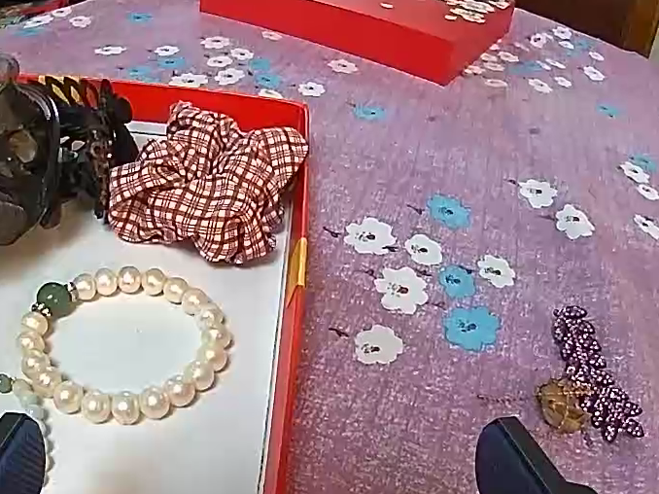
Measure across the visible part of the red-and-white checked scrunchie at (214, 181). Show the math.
True span ≈ 6.5 cm
Opposite edges: (125, 163), (283, 202)
Span in the image = √((283 − 125)² + (202 − 163)²) = 163 px
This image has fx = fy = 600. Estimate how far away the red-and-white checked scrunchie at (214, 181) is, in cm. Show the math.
Distance = focal length × true span ÷ span in the image = 600 × 6.5 ÷ 163 = 23.9 cm
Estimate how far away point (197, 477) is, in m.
0.167
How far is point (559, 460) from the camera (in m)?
0.179
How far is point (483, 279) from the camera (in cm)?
25.2
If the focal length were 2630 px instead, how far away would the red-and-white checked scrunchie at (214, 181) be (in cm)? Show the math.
Distance = focal length × true span ÷ span in the image = 2630 × 6.5 ÷ 163 = 104.9 cm
